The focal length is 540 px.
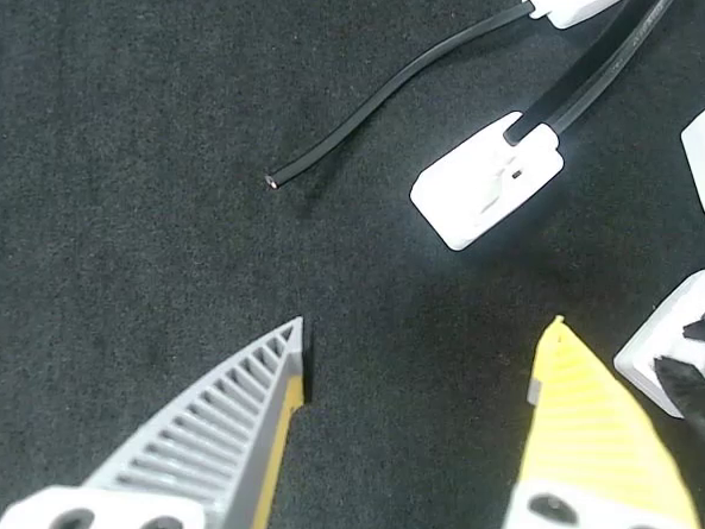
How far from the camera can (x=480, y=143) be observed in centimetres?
16.9

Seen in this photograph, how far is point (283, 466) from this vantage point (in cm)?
17.8

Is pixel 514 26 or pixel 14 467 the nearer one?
pixel 14 467

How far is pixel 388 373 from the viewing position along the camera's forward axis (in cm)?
18.3

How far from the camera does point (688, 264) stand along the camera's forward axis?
19.3cm

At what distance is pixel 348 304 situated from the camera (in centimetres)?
18.6

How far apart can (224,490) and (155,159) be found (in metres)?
0.142

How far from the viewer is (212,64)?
0.651 feet

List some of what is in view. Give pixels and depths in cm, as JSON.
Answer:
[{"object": "white plug", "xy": [485, 183], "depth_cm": 16.8}]

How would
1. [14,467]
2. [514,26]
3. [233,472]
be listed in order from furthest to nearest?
[514,26]
[14,467]
[233,472]

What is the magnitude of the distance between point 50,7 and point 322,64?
10.5cm

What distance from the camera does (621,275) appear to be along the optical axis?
0.629 feet

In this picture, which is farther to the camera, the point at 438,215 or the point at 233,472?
the point at 438,215

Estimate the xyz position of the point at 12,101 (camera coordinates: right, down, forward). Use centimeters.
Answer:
(-12.4, -5.9, 19.4)

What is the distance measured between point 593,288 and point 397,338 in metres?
0.072

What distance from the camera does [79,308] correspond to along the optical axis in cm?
18.3

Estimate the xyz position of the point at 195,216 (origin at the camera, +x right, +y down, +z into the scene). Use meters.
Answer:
(-0.056, -0.017, 0.189)

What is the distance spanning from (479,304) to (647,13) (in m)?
0.129
